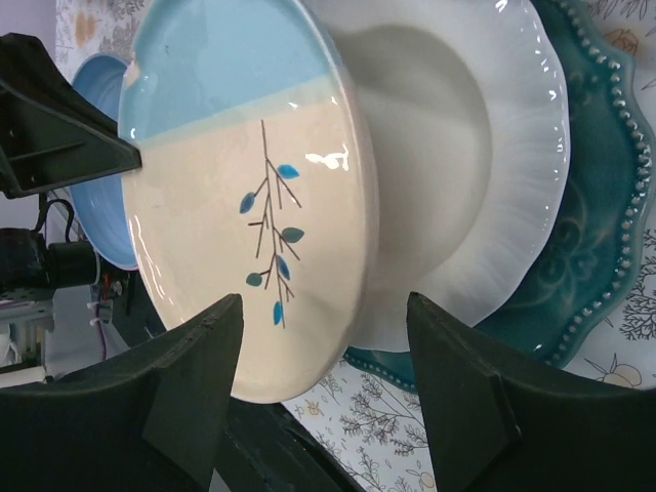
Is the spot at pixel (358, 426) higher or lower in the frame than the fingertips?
The spot at pixel (358, 426) is lower in the frame.
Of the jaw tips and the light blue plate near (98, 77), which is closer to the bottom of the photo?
The jaw tips are closer to the bottom edge than the light blue plate near (98, 77).
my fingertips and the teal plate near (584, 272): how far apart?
I'd put it at 10.0 cm.
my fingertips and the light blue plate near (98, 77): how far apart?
I'd put it at 37.0 cm.
